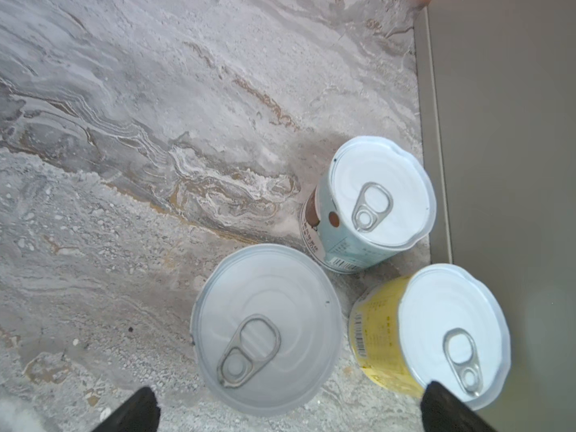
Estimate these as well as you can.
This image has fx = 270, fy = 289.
Q1. How far is the yellow can at (426, 324) from the end of the gripper fingers?
A1. 3.9 inches

